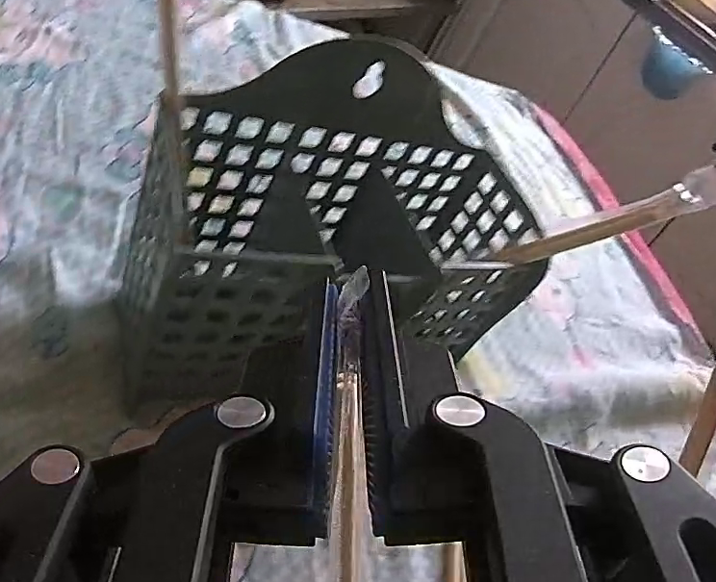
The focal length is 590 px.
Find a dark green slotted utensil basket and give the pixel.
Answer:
[330, 210]

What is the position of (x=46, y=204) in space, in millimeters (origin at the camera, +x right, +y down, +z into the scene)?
(-170, -41, 291)

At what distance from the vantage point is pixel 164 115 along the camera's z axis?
206mm

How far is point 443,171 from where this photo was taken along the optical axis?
11.74 inches

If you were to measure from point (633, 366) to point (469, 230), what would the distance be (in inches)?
9.03

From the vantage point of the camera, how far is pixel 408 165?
0.29 meters

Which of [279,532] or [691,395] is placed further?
[691,395]

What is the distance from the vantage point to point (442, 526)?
76mm

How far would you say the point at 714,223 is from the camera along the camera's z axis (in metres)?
1.37

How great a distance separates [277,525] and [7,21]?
0.45 metres

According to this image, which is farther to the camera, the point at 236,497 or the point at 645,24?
the point at 645,24

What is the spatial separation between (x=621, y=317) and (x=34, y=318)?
442 millimetres

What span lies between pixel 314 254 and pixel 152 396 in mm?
102

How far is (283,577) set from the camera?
23.2cm

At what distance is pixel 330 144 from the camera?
0.26m

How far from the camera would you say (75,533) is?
2.53 inches

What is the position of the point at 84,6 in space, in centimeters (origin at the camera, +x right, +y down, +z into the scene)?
(-23.7, -23.4, 42.6)

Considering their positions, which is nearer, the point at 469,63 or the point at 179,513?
the point at 179,513
